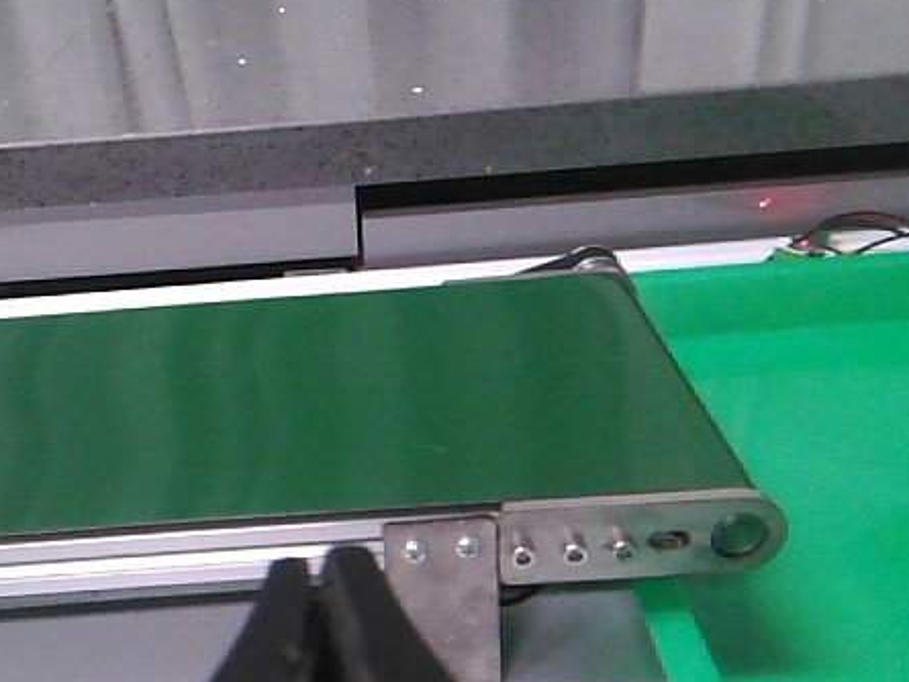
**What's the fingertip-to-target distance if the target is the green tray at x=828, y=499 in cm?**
approximately 33.3 centimeters

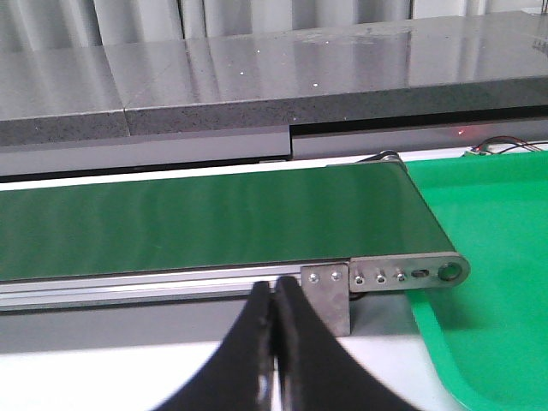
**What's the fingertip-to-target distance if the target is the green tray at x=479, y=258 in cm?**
approximately 32.8 centimeters

